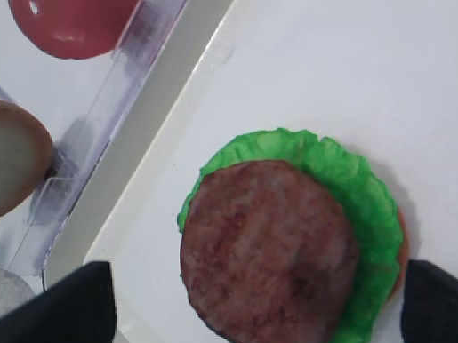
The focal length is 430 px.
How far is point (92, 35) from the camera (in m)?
0.26
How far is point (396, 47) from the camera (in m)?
0.21
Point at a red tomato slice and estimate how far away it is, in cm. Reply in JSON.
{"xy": [68, 28], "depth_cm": 24.7}
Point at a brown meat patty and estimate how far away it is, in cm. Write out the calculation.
Position in the image: (269, 253)
Endpoints: (183, 236), (353, 274)
Size in pixels = sqrt((353 - 183)^2 + (274 - 236)^2) = 174 px
Actual size ≈ 8.4 cm
Distance from the camera = focal length * actual size / size in pixels = 430 * 8.4 / 174 = 20.8 cm
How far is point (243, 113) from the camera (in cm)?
25.4
